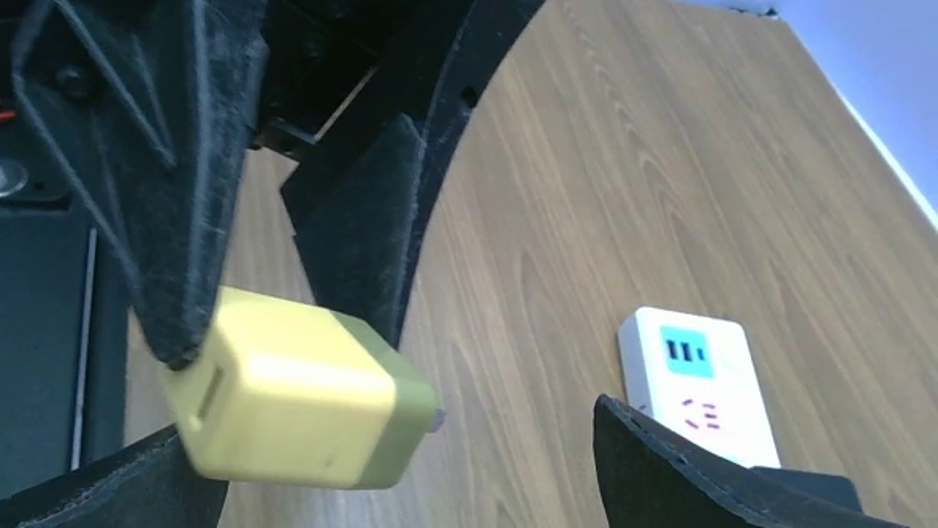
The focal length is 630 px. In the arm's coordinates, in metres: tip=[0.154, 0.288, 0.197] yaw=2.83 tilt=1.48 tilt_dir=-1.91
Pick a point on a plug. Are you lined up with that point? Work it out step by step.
Plug: pixel (295, 394)
Going straight down, the gripper lands at: (412, 414)
Offset right in the picture ≈ -0.029 m
Offset up in the picture ≈ -0.015 m, ignoring height (the point only appears above the landing spot because of the viewpoint)
Picture right, in the arm's axes = (cos(yaw), sin(yaw)) = (cos(2.83), sin(2.83)) = (-0.952, 0.307)
Picture up, in the arm's axes = (-sin(yaw), cos(yaw)) = (-0.307, -0.952)
Move = offset right · picture right + offset up · picture up = -0.029 · (-0.952, 0.307) + (-0.015) · (-0.307, -0.952) = (0.032, 0.005) m
Goal = tip + move = (0.154, 0.288) + (0.032, 0.005) = (0.186, 0.293) m
Length of the move = √(0.032² + 0.005²) = 0.032 m
Lined up (within 0.02 m)? 0.032 ≥ 0.02, so no
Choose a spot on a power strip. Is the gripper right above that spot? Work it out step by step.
Power strip: pixel (690, 368)
Going straight down, the gripper lands at: (412, 414)
Offset right in the picture ≈ 0.207 m
Offset up in the picture ≈ 0.129 m
Picture right, in the arm's axes = (cos(yaw), sin(yaw)) = (cos(2.83), sin(2.83)) = (-0.952, 0.307)
Picture up, in the arm's axes = (-sin(yaw), cos(yaw)) = (-0.307, -0.952)
Move = offset right · picture right + offset up · picture up = 0.207 · (-0.952, 0.307) + 0.129 · (-0.307, -0.952) = (-0.237, -0.059) m
Goal = tip + move = (0.154, 0.288) + (-0.237, -0.059) = (-0.083, 0.229) m
Length of the move = √((-0.237)² + (-0.059)²) = 0.244 m
Lined up (within 0.02 m)? 0.244 ≥ 0.02, so no
